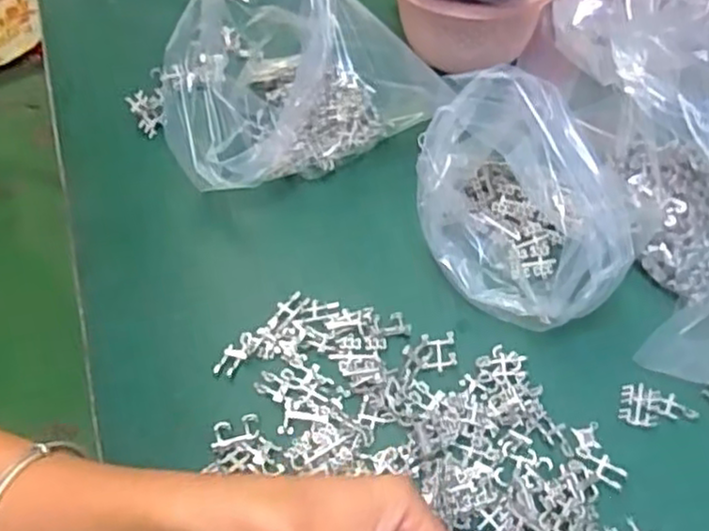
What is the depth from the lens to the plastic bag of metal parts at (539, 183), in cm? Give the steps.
Opposite edges: (527, 72), (527, 329)
True size across the view ~ 16.7 cm
Size in the image = 329 - 72 = 257 px
Focal length ~ 720 px
Depth = focal length * true size / size in the image = 720 * 16.7 / 257 = 46.8 cm
